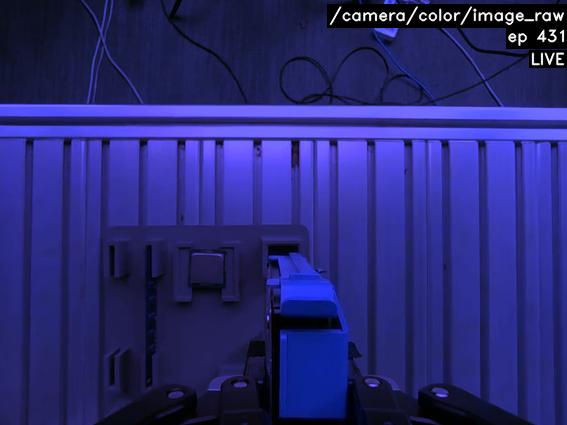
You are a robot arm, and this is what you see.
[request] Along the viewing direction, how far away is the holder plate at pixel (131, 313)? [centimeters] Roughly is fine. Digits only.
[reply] 38
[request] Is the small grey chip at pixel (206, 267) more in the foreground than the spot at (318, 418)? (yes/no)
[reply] No.
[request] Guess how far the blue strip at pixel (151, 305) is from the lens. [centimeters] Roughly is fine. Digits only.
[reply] 37
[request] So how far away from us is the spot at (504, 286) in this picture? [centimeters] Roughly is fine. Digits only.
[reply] 40
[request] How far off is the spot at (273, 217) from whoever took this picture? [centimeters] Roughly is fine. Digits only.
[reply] 39
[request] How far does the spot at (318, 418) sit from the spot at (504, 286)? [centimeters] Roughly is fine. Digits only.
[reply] 37
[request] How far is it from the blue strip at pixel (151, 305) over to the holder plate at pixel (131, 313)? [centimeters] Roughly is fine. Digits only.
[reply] 3
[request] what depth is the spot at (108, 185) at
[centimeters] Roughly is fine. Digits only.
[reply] 39
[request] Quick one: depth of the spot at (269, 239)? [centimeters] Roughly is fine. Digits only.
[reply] 36
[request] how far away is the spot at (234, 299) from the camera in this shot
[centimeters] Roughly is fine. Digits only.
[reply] 37
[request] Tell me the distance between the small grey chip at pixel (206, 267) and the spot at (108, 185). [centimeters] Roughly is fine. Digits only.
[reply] 14
